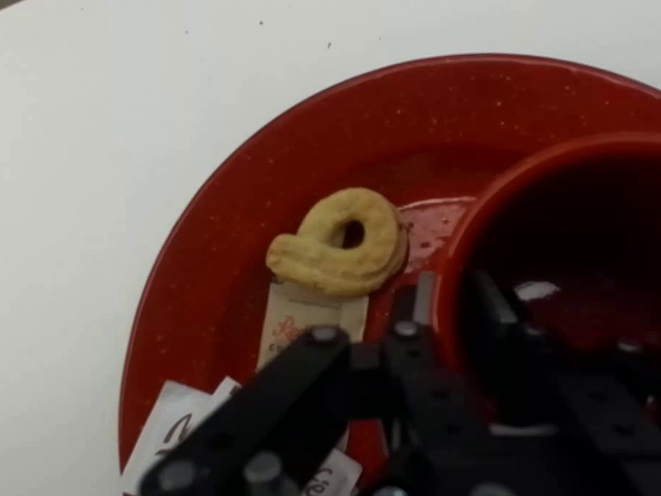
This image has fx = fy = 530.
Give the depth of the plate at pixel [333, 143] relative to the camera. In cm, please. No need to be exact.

About 21 cm

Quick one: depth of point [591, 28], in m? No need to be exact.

About 0.22 m

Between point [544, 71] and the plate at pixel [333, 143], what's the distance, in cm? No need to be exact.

About 8 cm

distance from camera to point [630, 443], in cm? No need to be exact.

About 8 cm

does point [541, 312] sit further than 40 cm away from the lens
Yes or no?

No

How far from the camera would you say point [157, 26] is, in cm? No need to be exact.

About 27 cm

